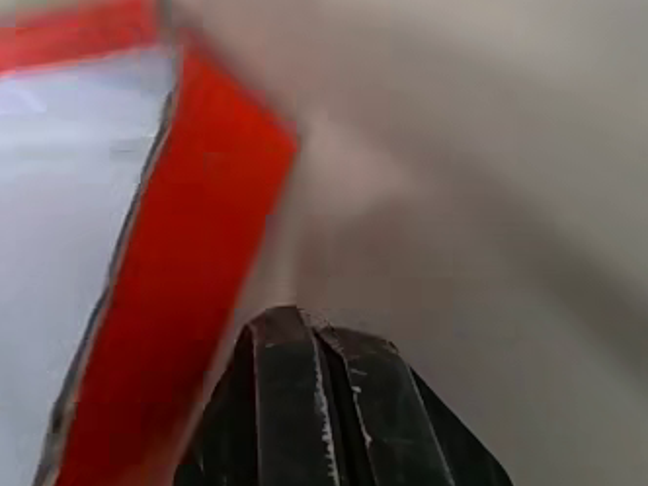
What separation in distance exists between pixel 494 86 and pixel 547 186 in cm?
1.4

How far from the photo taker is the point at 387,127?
0.11 m

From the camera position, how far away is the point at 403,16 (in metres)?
0.11

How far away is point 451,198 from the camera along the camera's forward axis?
0.336 feet

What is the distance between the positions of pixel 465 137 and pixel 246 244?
0.107 feet

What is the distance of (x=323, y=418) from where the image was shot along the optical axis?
69 mm

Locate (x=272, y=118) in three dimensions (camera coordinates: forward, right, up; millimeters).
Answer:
(110, -7, 17)

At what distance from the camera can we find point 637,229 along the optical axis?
0.297 feet

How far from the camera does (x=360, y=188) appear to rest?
0.11 metres

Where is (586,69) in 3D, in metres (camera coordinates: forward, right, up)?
(0.095, 0.030, 0.020)

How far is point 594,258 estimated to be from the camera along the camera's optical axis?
0.304 feet

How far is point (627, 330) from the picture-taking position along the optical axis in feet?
0.30

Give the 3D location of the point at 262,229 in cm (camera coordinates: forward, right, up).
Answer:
(11.1, -0.9, 0.2)

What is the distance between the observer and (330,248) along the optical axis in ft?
0.37
